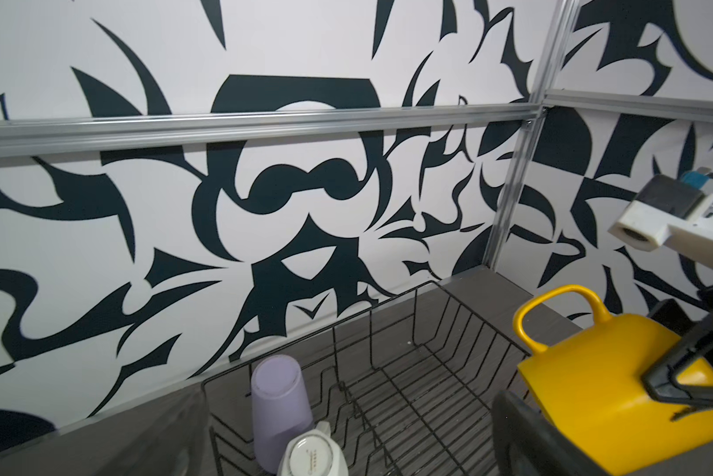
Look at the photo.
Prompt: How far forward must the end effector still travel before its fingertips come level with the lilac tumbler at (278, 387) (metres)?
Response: Approx. 0.174 m

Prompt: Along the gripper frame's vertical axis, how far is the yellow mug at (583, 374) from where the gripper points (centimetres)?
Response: 8.0 cm down

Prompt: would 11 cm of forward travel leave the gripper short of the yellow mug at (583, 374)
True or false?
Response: False

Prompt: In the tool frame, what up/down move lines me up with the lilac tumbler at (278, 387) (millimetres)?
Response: 209 mm down

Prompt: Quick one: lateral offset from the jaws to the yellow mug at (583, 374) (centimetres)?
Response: 16.5 cm to the right

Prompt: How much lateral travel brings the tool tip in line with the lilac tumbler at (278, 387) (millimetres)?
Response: 76 mm to the left

